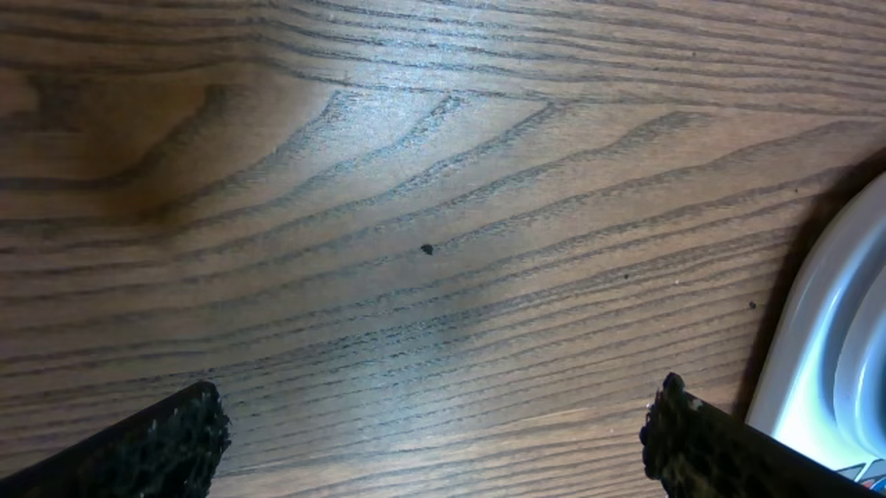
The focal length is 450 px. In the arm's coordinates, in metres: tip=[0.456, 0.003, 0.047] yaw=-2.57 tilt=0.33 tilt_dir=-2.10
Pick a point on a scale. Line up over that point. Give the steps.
Scale: pixel (820, 396)
Going straight down, the gripper lands at: (392, 305)
Gap right in the picture ≈ 0.183 m
Gap up in the picture ≈ -0.057 m
Picture right, in the arm's axes = (cos(yaw), sin(yaw)) = (cos(-2.57), sin(-2.57)) = (-0.841, -0.541)
Picture up, in the arm's axes = (-sin(yaw), cos(yaw)) = (0.541, -0.841)
Move = gap right · picture right + gap up · picture up = 0.183 · (-0.841, -0.541) + (-0.057) · (0.541, -0.841) = (-0.185, -0.051) m
New position = tip + move = (0.456, 0.003) + (-0.185, -0.051) = (0.271, -0.048) m
Length of the move = √((-0.185)² + (-0.051)²) = 0.192 m
Lined up to begin with (within 0.02 m)? 0.192 ≥ 0.02, so no
